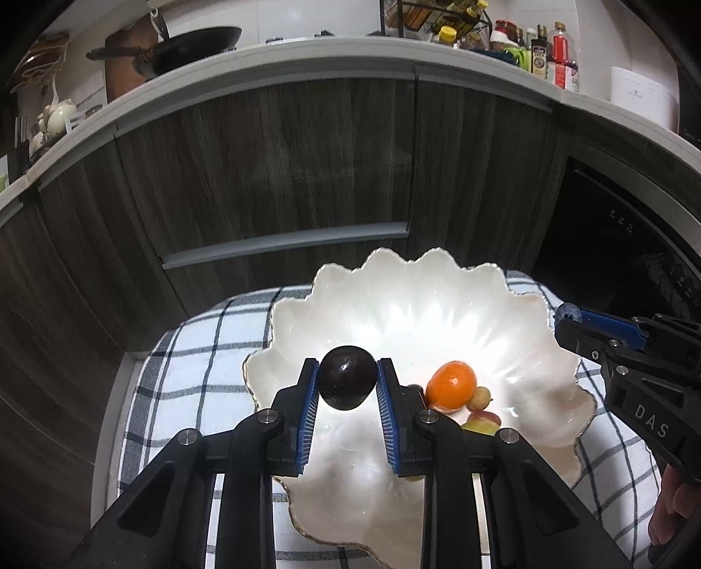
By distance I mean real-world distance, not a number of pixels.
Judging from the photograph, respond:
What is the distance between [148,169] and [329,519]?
23.52 inches

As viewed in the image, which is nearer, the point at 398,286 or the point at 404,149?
the point at 398,286

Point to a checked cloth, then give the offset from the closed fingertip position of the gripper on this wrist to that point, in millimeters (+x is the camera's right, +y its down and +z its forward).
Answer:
[189, 372], offset (-170, 45, 115)

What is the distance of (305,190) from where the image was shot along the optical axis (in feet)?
1.573

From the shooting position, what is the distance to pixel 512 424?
18.9 centimetres

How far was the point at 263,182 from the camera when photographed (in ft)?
1.488

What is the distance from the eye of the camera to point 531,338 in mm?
219

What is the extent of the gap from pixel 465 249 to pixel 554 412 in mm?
526

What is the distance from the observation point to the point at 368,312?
273 millimetres

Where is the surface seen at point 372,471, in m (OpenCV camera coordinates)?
(0.019, 0.134, 0.177)

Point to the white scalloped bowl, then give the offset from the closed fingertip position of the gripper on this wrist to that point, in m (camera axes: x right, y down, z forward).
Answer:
(438,306), offset (0.098, -0.026, 0.146)

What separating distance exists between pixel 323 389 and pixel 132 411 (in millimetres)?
248

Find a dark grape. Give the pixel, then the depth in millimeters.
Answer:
(348, 383), 107 millimeters

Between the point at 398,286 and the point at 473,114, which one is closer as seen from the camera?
the point at 398,286

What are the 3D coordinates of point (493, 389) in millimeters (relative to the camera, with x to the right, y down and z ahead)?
(140, 88, 221)

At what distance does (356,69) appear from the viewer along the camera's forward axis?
0.329m

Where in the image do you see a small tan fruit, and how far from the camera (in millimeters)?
[481, 397], 196 millimeters

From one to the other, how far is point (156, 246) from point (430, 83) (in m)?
0.657

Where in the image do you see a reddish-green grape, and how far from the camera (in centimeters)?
(482,423), 16.3 centimeters

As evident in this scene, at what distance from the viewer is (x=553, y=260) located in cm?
55.5

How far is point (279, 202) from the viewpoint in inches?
19.21

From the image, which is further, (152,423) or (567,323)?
(152,423)
